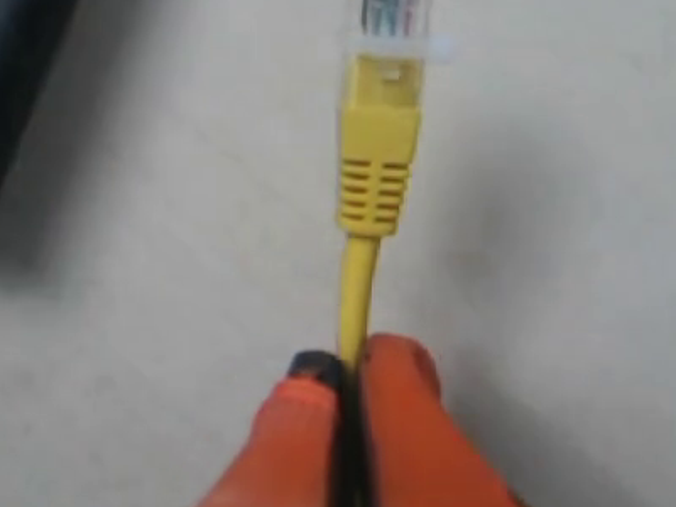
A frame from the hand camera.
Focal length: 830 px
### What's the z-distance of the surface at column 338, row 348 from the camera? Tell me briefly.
The distance from the camera to the surface at column 338, row 348 is 116 millimetres.

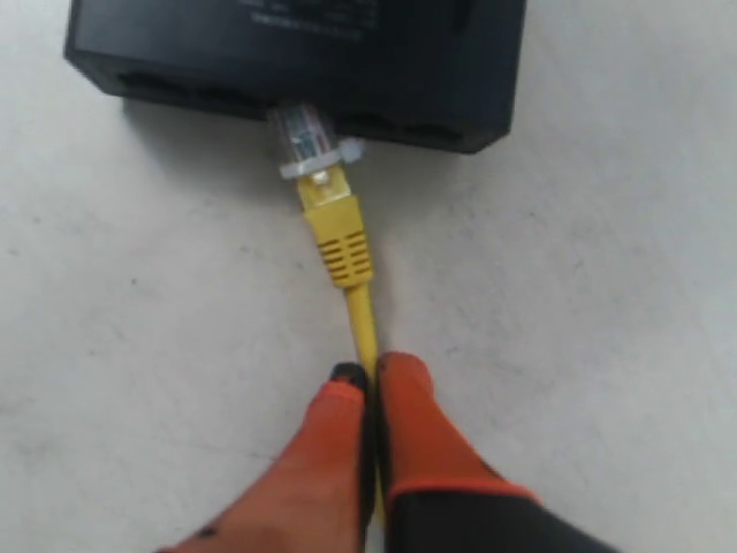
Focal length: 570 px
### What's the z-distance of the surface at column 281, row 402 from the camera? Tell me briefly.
The distance from the camera to the surface at column 281, row 402 is 134 millimetres.

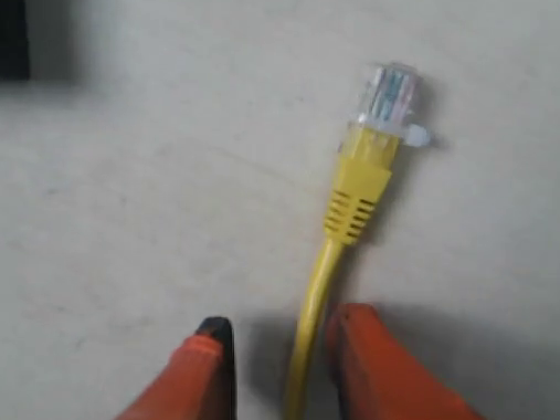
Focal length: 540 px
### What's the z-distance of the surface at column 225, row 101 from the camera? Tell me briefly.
The distance from the camera to the surface at column 225, row 101 is 124 millimetres.

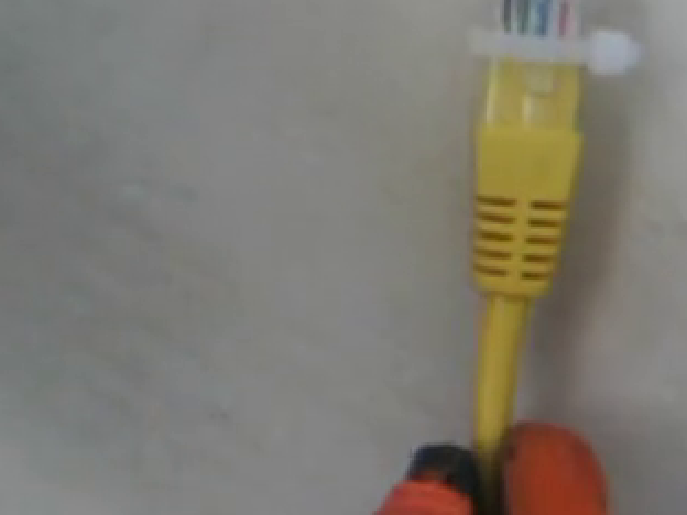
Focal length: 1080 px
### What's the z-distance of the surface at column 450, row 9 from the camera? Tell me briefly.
The distance from the camera to the surface at column 450, row 9 is 124 millimetres.

